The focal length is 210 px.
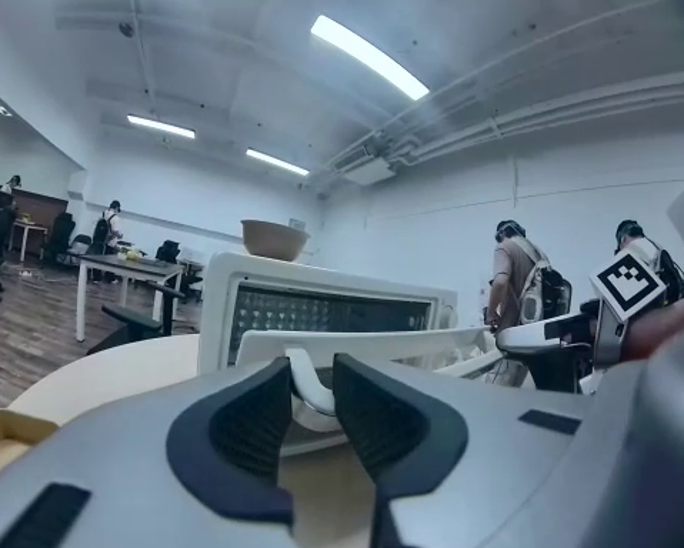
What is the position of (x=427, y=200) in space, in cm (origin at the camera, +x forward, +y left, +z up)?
(306.6, -130.2, 107.2)

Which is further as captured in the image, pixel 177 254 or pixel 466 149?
pixel 177 254

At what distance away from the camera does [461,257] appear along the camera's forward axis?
2.56 m

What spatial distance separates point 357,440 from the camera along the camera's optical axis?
8.8 centimetres

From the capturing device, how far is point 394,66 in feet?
4.44

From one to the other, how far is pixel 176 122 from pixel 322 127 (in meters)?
2.61

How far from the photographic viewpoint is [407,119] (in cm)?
251.7

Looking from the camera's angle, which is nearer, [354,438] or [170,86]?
[354,438]

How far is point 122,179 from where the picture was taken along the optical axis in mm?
2519

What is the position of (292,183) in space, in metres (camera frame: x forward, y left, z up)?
(4.653, 1.134, 2.123)

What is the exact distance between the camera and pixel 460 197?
265.7 centimetres

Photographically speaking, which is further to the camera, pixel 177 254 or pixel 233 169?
pixel 233 169

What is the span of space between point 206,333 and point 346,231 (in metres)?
4.42

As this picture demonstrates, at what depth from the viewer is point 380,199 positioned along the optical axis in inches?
150.87

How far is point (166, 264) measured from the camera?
1.84 meters

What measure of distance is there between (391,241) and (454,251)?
1.08 m

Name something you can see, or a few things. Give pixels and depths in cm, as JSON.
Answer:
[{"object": "white door handle", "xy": [313, 397], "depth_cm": 10.2}]

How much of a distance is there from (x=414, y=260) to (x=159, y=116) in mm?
4959
